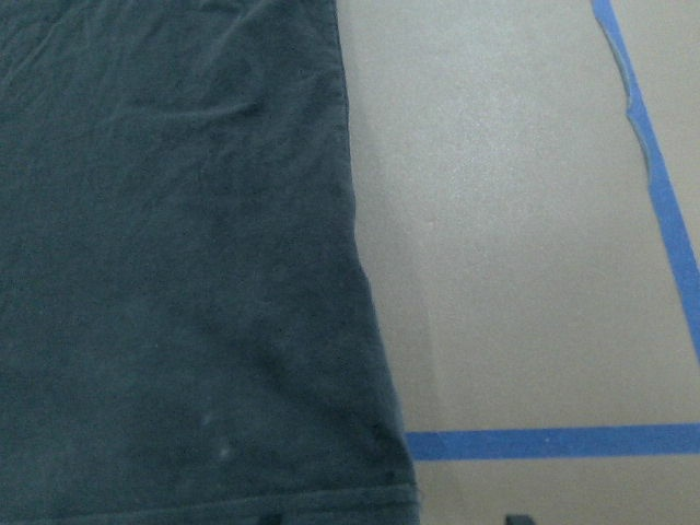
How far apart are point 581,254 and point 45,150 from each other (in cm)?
26.7

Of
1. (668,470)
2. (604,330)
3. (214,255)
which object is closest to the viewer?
(668,470)

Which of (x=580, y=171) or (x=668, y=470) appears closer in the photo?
(x=668, y=470)

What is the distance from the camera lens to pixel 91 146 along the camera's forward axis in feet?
0.860

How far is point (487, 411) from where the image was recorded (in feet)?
0.606

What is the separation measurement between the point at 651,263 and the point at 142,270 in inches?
8.40

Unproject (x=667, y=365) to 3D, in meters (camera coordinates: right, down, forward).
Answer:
(0.115, 0.038, 0.184)

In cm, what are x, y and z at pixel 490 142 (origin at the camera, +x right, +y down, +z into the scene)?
(6.4, -5.5, 23.4)

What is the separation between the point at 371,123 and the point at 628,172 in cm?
11.8

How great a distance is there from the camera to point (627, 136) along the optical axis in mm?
227

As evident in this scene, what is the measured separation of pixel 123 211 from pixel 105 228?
0.036 ft

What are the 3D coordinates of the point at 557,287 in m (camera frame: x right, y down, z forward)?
(0.082, 0.010, 0.201)

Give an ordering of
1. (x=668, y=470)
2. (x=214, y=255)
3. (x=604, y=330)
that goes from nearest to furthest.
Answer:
(x=668, y=470)
(x=604, y=330)
(x=214, y=255)

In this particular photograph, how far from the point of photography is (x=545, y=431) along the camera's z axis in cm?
17.9

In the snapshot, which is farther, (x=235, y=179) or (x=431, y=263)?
(x=235, y=179)

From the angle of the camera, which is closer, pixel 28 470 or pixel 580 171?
pixel 28 470

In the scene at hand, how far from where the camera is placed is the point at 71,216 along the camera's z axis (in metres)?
0.244

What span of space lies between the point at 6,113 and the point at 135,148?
0.298ft

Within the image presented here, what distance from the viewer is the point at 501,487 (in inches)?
6.82

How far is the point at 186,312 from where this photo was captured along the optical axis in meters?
0.213

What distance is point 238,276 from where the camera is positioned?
0.215 meters

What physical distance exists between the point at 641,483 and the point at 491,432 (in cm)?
5.0

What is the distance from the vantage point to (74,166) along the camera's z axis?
257 millimetres
